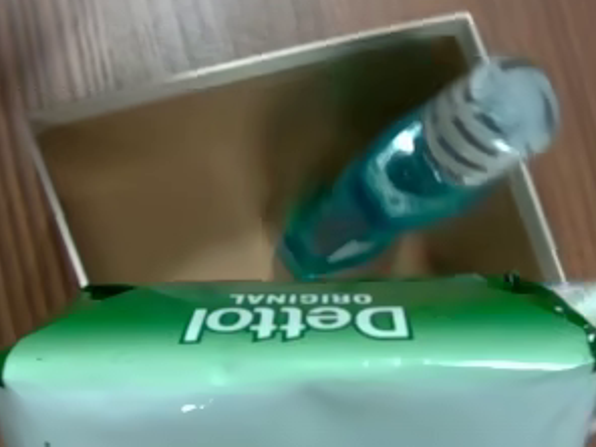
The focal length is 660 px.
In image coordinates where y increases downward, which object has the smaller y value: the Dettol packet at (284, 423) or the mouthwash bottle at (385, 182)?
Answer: the mouthwash bottle
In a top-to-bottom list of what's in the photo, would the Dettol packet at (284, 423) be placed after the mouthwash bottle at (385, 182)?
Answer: yes
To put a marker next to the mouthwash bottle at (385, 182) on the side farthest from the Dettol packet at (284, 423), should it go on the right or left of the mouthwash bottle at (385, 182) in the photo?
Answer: right
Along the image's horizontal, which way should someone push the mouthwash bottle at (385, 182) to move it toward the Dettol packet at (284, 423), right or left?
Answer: left
